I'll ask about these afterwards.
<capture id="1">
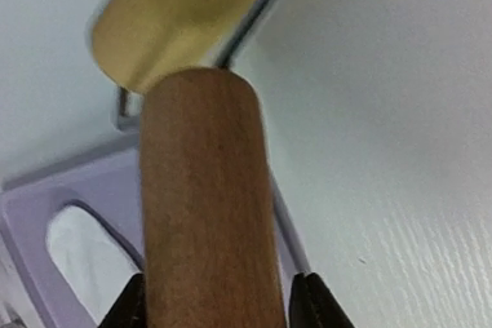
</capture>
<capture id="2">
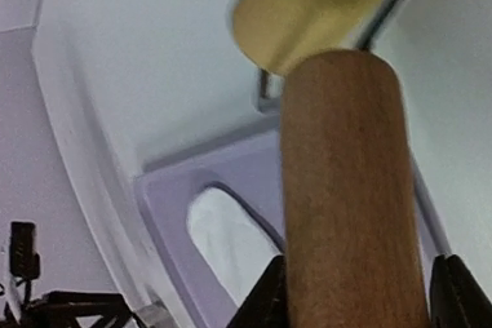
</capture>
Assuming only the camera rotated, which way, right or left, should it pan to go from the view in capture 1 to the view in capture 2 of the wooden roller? Left
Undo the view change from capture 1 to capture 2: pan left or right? Right
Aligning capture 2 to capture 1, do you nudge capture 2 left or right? Left
